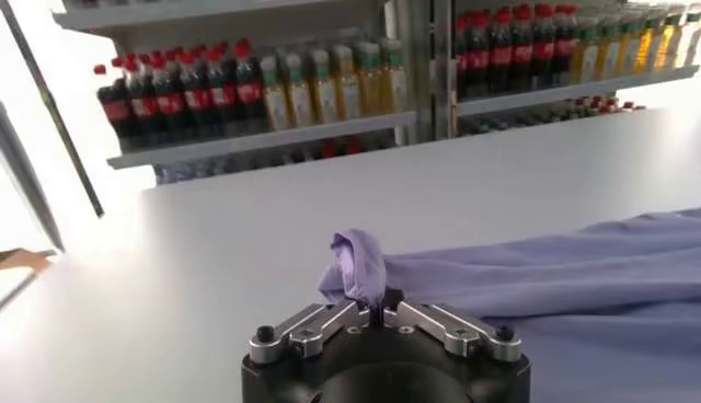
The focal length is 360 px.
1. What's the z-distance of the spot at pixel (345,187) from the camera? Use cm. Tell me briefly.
Maybe 46.0 centimetres.
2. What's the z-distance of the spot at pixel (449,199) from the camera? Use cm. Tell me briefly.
Maybe 40.2 centimetres.
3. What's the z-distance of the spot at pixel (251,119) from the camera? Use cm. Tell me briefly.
Maybe 103.9 centimetres.
